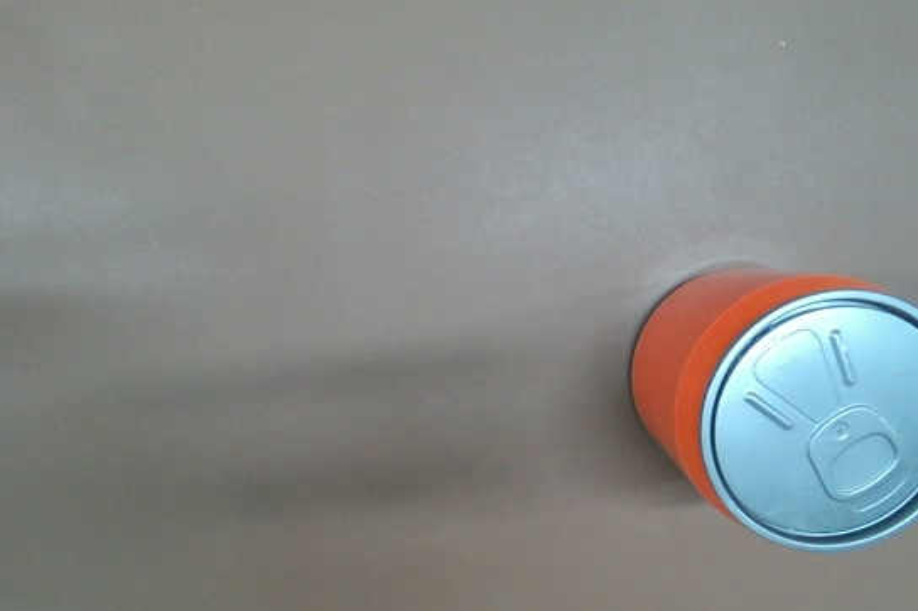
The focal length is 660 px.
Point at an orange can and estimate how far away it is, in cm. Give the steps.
Pixel: (805, 395)
Opposite edges: (730, 516), (867, 284)
Size in pixels = √((867 − 730)² + (516 − 284)²) = 269 px
Physical size ≈ 16.0 cm
Depth = focal length × physical size ÷ size in pixels = 660 × 16.0 ÷ 269 = 39.3 cm
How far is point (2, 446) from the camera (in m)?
0.624
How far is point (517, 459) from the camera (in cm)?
61.8
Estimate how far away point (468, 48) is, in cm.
54.2
